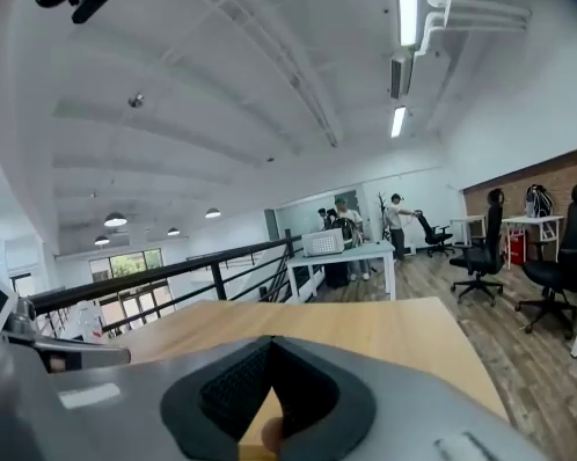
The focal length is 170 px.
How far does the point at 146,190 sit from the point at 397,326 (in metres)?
6.045

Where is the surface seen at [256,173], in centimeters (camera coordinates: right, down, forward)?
(-104.9, -194.5, 572.2)

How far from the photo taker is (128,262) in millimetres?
4690

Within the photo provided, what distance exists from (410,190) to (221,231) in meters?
6.329

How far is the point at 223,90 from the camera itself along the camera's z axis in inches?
89.86

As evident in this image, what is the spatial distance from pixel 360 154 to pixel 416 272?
3300 millimetres

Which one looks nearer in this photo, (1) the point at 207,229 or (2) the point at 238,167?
(2) the point at 238,167

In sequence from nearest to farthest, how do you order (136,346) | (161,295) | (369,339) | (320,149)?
1. (369,339)
2. (136,346)
3. (320,149)
4. (161,295)

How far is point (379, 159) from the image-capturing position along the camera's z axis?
4271 mm

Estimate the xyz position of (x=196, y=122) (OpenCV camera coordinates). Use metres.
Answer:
(-1.658, -2.061, 2.764)

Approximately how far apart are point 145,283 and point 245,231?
5.488 meters

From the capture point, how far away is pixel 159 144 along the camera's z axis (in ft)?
9.437

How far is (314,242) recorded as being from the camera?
6.262 ft

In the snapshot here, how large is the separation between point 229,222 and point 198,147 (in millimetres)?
3274

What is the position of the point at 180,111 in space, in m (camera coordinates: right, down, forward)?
(-1.756, -2.050, 2.358)

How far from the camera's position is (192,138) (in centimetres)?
317.8

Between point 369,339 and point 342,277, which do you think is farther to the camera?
point 342,277

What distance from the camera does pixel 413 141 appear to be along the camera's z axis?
3.848 m

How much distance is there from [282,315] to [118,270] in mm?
6942

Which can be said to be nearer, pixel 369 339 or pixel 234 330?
pixel 369 339

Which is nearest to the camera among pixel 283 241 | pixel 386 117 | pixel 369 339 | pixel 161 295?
pixel 369 339

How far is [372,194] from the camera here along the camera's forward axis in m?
4.451

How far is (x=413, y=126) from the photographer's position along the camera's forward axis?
352.0 centimetres
